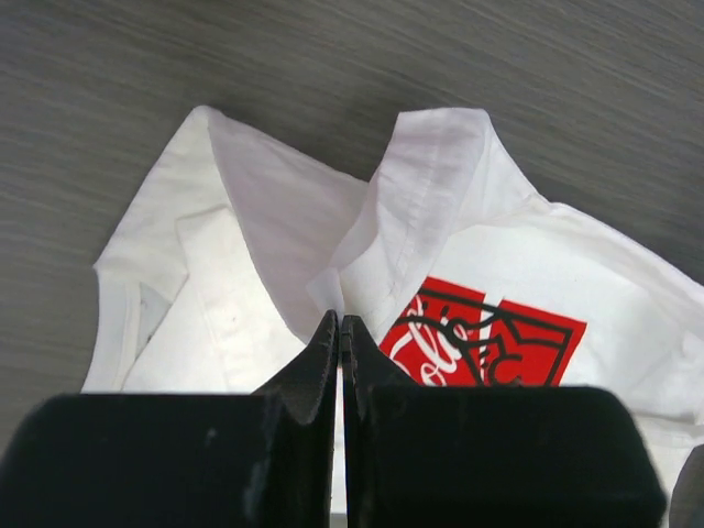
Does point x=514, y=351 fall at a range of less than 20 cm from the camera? No
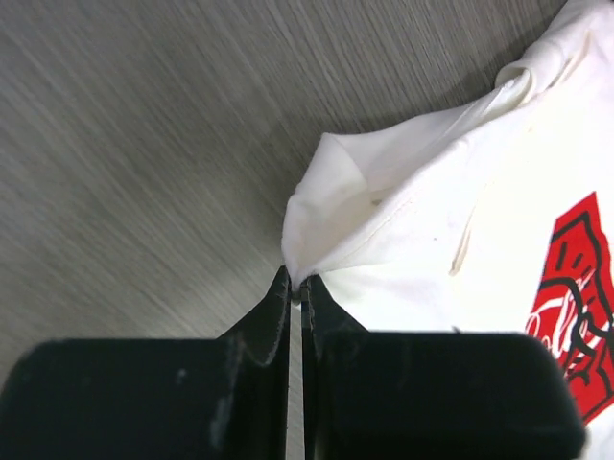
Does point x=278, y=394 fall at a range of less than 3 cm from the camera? No
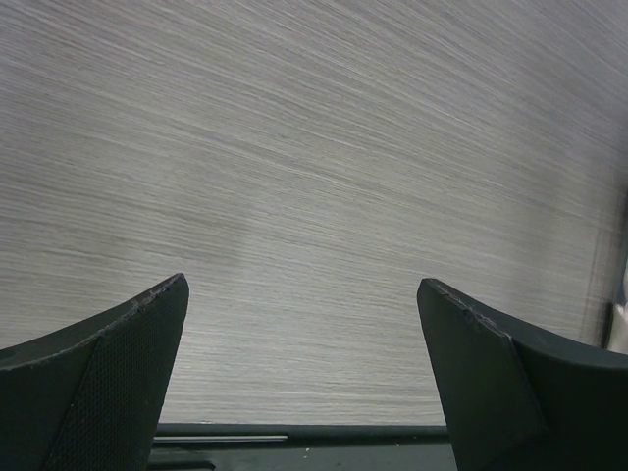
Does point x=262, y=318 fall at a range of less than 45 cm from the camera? Yes
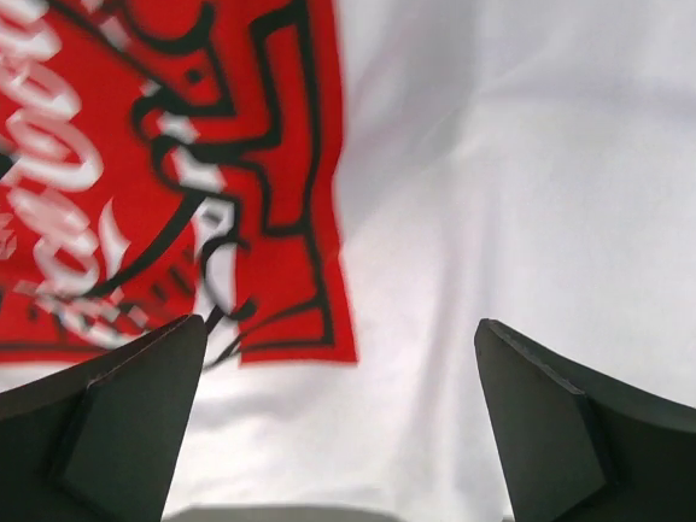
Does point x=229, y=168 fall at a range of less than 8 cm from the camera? No
